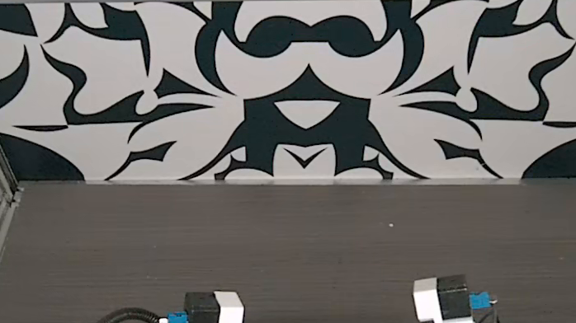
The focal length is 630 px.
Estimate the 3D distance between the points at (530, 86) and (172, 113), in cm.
64.8
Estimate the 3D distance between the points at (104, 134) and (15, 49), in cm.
21.0
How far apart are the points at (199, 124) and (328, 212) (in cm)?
30.5
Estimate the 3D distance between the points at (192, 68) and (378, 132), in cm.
36.7
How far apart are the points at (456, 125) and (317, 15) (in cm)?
35.1
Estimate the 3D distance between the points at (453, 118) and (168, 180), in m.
0.568
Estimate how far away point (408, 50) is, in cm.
106.3
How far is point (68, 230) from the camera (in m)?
1.204
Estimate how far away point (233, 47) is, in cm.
105.5
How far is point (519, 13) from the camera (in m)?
1.011
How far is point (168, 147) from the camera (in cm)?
120.5
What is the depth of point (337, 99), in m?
1.133
